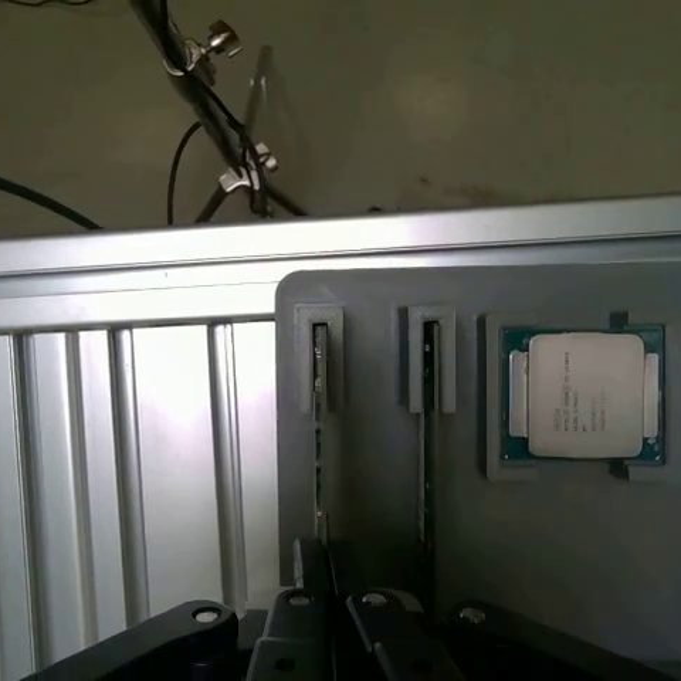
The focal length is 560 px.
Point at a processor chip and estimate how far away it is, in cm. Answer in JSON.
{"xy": [585, 376], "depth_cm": 18.9}
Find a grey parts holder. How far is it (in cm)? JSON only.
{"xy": [613, 559], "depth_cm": 20.3}
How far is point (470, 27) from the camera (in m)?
1.04
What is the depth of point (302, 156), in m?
1.06
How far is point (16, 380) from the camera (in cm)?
22.4
